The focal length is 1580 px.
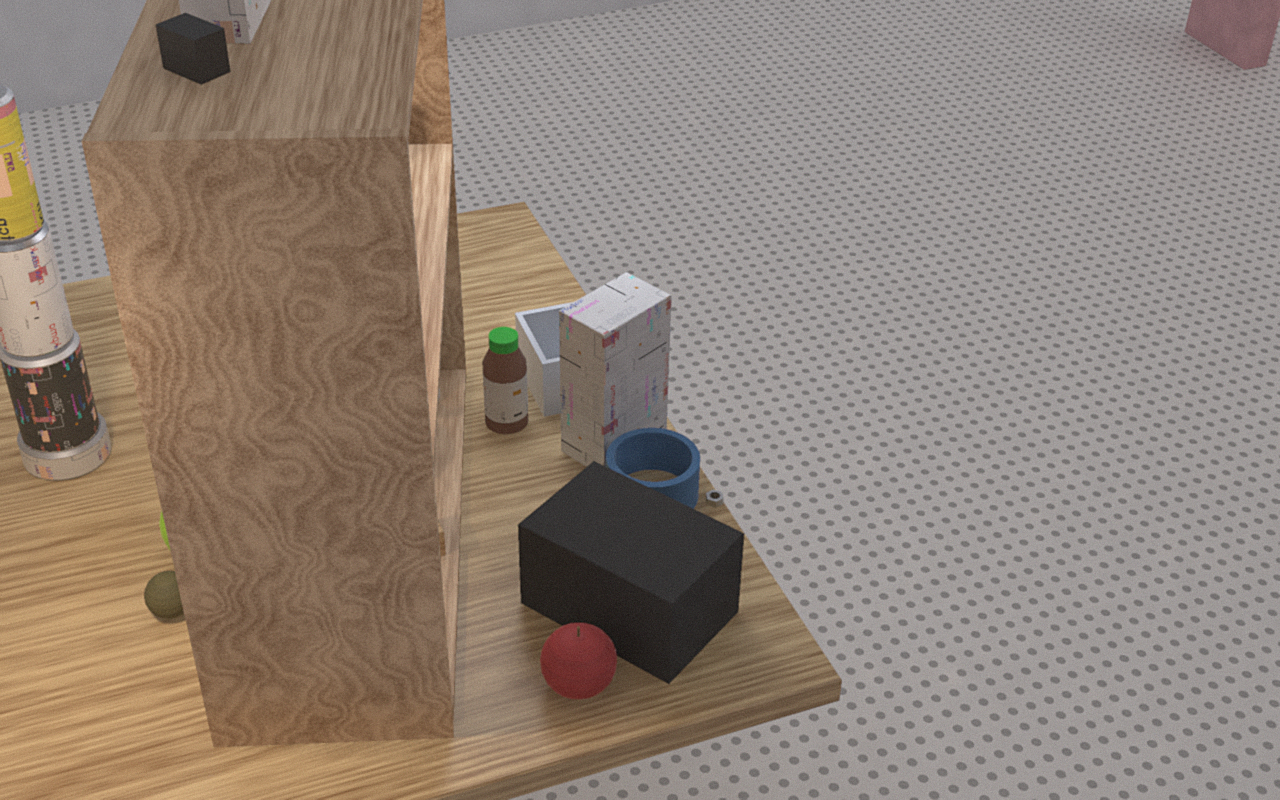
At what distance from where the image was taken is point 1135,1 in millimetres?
4529

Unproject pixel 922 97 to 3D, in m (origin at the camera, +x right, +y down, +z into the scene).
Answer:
(0.719, -0.770, 4.011)

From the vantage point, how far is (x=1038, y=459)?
2.852 metres

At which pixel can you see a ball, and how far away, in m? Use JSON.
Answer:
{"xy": [163, 596], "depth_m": 1.381}

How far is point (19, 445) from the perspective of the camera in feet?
5.084

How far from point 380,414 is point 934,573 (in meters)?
1.673

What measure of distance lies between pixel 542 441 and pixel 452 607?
262mm

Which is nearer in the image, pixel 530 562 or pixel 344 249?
pixel 344 249

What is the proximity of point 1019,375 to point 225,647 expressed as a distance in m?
2.129

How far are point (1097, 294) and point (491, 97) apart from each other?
5.201ft

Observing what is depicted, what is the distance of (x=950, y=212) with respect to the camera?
3552mm

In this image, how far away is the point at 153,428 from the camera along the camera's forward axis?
1.093 m

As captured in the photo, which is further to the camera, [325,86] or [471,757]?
[471,757]

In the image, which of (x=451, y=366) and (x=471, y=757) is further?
(x=451, y=366)

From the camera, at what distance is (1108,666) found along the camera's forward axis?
244.7 centimetres

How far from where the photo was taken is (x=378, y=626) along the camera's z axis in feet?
4.010

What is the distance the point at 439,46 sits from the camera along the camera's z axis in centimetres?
147.5

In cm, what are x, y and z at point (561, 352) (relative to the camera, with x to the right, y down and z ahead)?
(-7.6, -4.6, 153.1)
